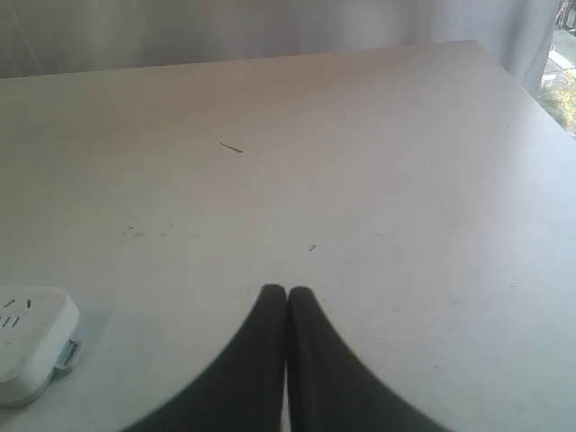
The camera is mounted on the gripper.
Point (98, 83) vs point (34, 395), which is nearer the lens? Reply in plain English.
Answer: Point (34, 395) is in front.
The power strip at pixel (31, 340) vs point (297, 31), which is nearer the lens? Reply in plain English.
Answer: The power strip at pixel (31, 340) is in front.
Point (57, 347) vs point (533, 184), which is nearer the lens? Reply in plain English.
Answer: Point (57, 347) is in front.
